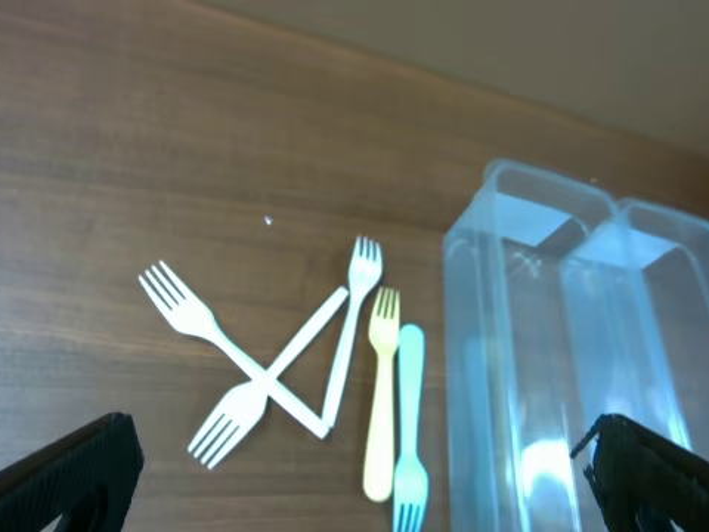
I want to know how far the light blue fork is from the camera.
Around 36.9cm

Compare the depth of the point at 256,284 and the point at 287,31; which is closer to the camera?
The point at 256,284

